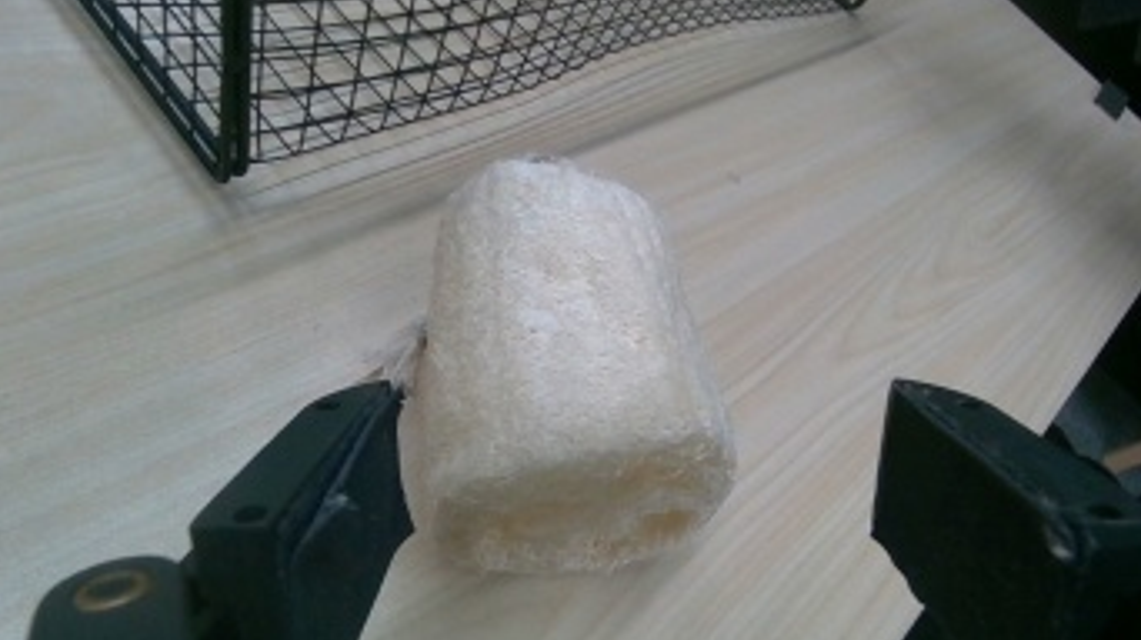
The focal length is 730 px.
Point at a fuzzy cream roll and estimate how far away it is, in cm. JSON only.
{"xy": [578, 461], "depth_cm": 12.4}
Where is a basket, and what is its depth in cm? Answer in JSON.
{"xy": [281, 68], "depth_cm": 22.1}
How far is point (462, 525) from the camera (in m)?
0.140
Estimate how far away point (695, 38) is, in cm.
32.5
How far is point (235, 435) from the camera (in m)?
0.164
